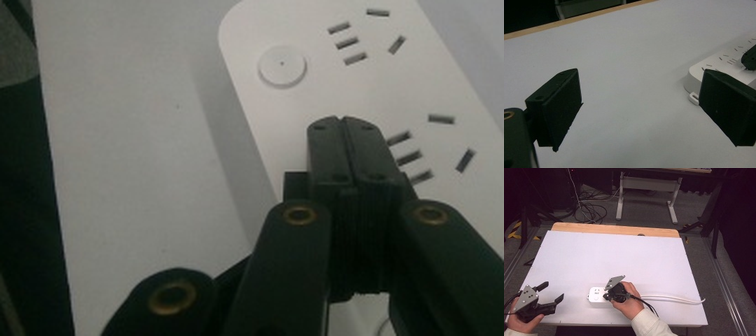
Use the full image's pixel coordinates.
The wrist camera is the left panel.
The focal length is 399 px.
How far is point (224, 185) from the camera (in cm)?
14.5
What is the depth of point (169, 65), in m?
0.166
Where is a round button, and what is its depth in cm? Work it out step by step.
Position in the image: (284, 66)
Edges: (258, 67), (305, 67)
Size in the image = 305 - 258 = 47 px
True size ≈ 1.5 cm
Distance = focal length × true size / size in the image = 399 × 1.5 / 47 = 12.7 cm
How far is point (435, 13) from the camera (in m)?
0.171
